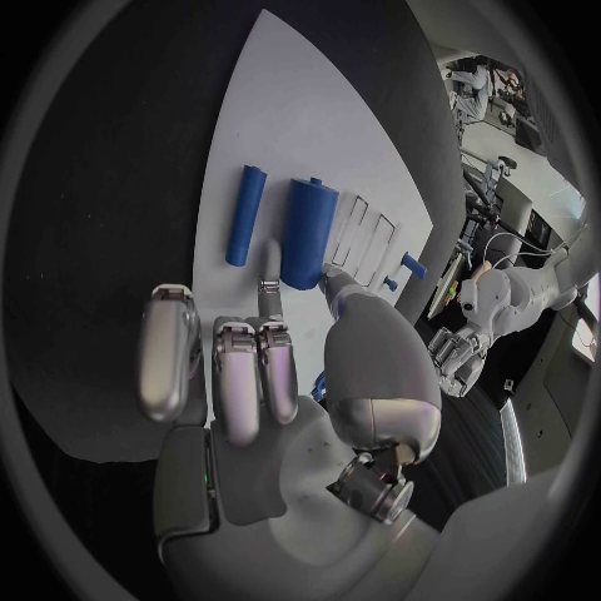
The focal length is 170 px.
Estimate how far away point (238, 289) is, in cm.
13.0
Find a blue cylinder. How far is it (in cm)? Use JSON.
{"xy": [312, 205], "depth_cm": 9.9}
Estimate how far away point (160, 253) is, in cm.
8.9
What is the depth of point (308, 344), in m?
0.225
